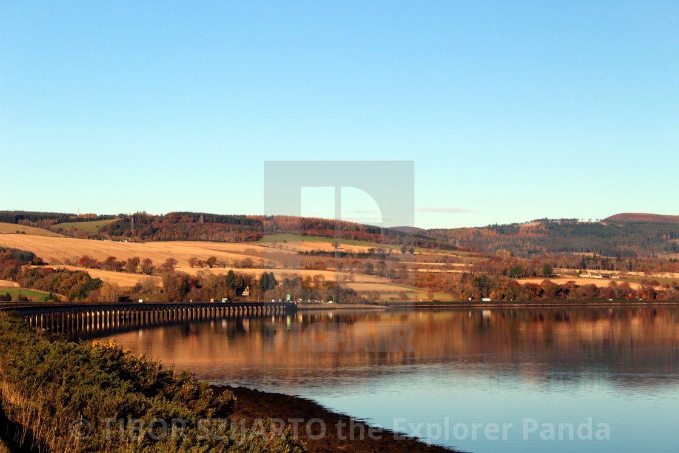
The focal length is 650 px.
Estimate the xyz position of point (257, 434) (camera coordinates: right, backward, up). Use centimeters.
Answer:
(-169, -1340, -429)

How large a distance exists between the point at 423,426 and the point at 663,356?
3536cm

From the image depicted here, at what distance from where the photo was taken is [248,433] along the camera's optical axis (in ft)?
48.0

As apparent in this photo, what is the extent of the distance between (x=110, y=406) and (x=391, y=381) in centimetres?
2783

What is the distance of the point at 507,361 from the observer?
172ft

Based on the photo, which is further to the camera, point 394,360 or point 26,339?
point 394,360

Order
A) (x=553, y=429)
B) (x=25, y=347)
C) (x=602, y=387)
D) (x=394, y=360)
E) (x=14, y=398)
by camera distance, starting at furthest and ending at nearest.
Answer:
(x=394, y=360) > (x=602, y=387) > (x=553, y=429) > (x=25, y=347) > (x=14, y=398)

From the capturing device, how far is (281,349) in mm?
62969

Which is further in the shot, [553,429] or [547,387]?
[547,387]

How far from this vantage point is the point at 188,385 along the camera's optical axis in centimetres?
2073

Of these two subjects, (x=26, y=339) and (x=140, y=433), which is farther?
(x=26, y=339)

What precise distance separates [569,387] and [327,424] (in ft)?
63.2

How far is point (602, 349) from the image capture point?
6112 centimetres

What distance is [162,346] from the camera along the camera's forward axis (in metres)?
67.1

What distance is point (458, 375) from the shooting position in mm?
44531

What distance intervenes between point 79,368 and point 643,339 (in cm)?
6619

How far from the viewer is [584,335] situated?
7925 cm

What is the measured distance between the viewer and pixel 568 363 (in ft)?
168

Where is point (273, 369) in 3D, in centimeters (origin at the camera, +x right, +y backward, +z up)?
(-482, -4716, -1034)

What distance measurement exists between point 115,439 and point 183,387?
7.06 m

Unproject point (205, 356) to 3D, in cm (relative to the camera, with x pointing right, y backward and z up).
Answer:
(-1164, -5656, -1129)

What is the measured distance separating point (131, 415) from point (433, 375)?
104 ft

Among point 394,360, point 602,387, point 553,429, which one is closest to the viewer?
point 553,429
